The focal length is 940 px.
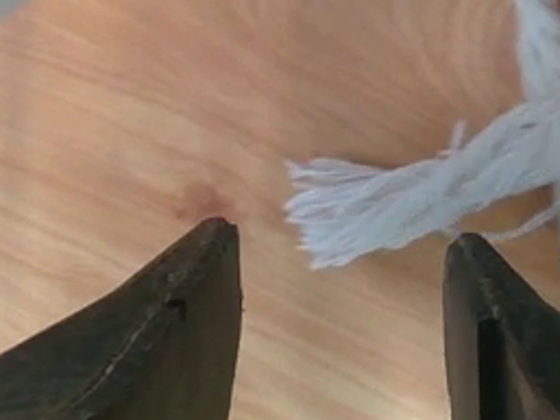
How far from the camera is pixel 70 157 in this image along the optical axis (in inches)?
8.57

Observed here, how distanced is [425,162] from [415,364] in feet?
0.13

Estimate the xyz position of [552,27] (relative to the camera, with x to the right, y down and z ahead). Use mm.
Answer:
(41, -27, 135)

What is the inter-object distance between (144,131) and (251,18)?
3.9 cm

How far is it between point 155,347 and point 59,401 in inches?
0.67

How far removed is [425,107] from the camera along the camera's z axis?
158mm

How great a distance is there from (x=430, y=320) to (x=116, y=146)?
0.08m

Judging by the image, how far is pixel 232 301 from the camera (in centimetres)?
15.2

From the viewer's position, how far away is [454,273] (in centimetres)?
12.2

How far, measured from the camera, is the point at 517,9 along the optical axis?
0.453 ft

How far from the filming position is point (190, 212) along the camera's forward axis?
19.9cm

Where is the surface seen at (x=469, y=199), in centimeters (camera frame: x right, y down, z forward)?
(3.1, -0.2, 15.2)

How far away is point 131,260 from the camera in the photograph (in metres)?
0.21

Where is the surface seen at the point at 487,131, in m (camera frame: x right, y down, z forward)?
(0.034, -0.013, 0.149)

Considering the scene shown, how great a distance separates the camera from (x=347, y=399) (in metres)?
0.18

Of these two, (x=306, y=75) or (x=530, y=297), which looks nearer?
(x=530, y=297)

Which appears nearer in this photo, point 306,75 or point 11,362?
point 11,362

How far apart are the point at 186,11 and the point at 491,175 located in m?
0.07

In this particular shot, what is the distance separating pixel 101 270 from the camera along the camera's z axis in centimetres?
22.1

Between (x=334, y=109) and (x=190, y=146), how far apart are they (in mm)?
38
